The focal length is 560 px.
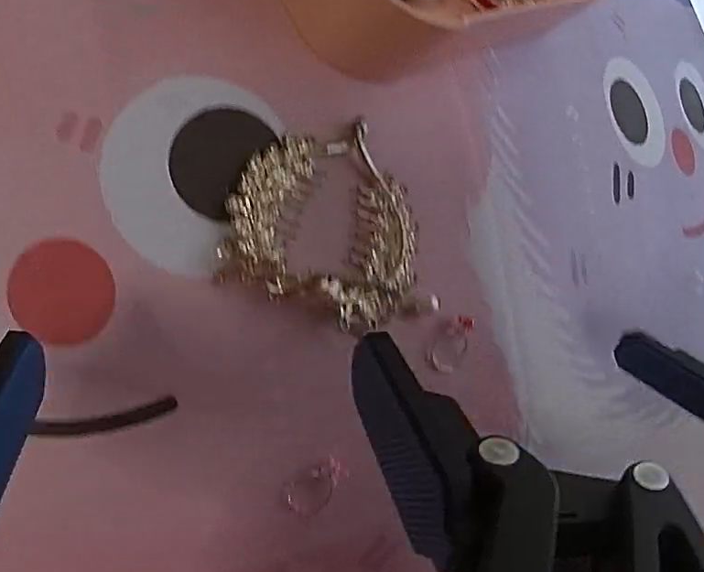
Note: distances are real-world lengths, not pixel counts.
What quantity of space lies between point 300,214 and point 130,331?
70 mm

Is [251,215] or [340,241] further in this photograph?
[340,241]

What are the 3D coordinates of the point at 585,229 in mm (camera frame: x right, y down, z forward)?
(118, -23, 265)

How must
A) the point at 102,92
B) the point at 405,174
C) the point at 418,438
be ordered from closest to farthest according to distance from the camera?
1. the point at 418,438
2. the point at 102,92
3. the point at 405,174

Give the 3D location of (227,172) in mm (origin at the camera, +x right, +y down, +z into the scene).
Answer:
(-42, -38, 183)

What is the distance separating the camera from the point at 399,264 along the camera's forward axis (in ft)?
0.669

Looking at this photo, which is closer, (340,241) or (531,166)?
(340,241)

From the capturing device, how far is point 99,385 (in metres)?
0.160

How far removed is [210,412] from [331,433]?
0.045m

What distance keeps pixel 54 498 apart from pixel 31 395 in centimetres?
8.0

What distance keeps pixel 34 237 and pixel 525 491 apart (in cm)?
15.1

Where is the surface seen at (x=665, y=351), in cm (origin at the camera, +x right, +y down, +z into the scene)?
(12.2, 3.0, 19.3)

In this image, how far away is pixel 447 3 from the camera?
0.756 ft

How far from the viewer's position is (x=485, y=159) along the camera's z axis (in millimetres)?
236

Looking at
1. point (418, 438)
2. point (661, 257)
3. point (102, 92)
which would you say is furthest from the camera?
point (661, 257)

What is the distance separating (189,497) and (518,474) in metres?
0.126

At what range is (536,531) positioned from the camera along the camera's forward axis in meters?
0.069

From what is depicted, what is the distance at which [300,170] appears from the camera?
193mm

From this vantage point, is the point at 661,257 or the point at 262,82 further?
the point at 661,257

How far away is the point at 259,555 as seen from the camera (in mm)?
182

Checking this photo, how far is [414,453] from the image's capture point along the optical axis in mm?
91

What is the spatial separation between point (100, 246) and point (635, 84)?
0.317m

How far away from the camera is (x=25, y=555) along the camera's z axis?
0.146 m
